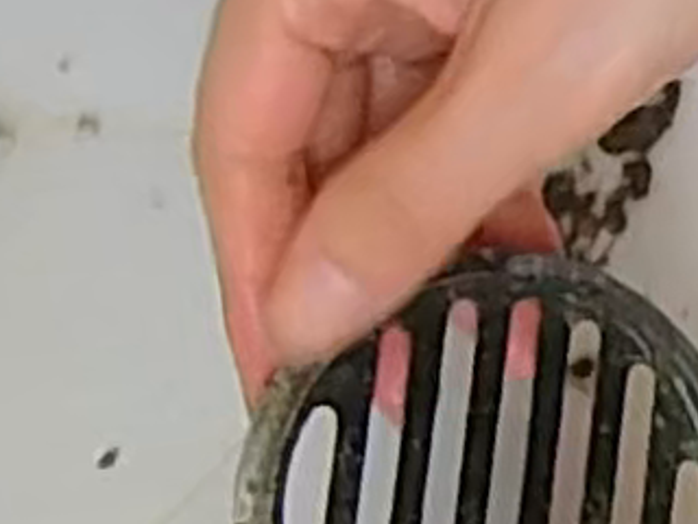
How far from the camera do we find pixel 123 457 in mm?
343

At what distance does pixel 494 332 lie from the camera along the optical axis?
0.802 ft

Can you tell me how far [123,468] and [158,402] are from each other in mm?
16

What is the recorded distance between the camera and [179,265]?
35.6 cm

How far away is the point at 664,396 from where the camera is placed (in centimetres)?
24.9

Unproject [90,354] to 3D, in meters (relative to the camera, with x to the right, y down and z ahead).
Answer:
(-0.057, 0.020, 0.348)

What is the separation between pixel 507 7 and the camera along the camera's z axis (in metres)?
0.199

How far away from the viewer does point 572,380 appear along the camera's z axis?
0.246 metres

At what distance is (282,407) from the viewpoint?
233 mm

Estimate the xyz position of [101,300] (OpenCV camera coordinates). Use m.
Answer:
(-0.055, 0.009, 0.352)

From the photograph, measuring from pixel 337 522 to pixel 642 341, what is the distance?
5.6cm

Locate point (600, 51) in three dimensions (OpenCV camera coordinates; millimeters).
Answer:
(31, -26, 197)

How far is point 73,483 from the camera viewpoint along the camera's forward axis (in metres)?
0.341

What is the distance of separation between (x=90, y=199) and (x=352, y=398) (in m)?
0.141

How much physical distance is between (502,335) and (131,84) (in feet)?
0.503

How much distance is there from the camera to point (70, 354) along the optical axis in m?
0.348
